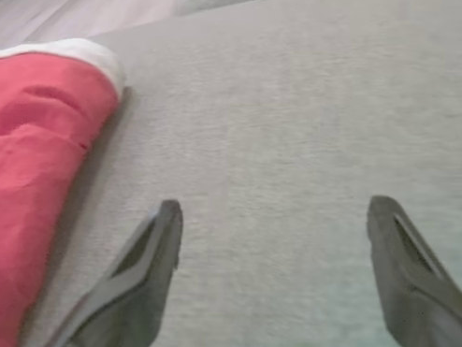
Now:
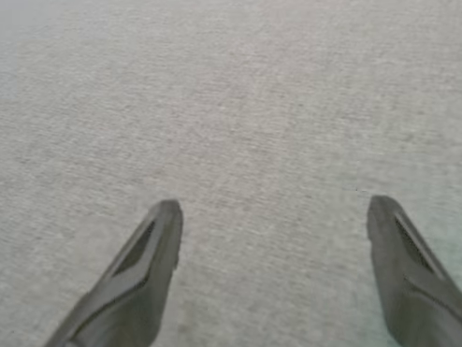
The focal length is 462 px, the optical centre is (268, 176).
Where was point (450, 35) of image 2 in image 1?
[201, 41]
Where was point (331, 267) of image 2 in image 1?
[130, 158]
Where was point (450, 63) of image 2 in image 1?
[197, 56]
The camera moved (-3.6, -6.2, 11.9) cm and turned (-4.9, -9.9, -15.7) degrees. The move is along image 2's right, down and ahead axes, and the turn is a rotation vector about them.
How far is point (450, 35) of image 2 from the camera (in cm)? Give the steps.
In image 1: (201, 41)
Lens distortion: small
With the camera's turn undone = (201, 41) rotated by (4.9, 9.9, 15.7) degrees = (325, -5)
Disparity in x = 325 − 450 = -125 px
Pixels from centre = 325 − 268 = 57 px
Depth = (focal length × move right − pixels from centre × move ahead) / disparity = (462 × (-3.6) − 57 × 11.9) / (-125) = (-1663.2 − 678.3) / (-125) = -2341.5 / (-125) = 18.7 cm
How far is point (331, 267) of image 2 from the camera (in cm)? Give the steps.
In image 1: (130, 158)
Lens distortion: small
With the camera's turn undone = (130, 158) rotated by (4.9, 9.9, 15.7) degrees = (227, 95)
Disparity in y = 95 − 267 = -172 px
Pixels from centre = 95 − 176 = -81 px
Depth = (focal length × move down − pixels from centre × move ahead) / disparity = (462 × (-6.2) − (-81) × 11.9) / (-172) = (-2864.4 − (-963.9)) / (-172) = -1900.5 / (-172) = 11.0 cm
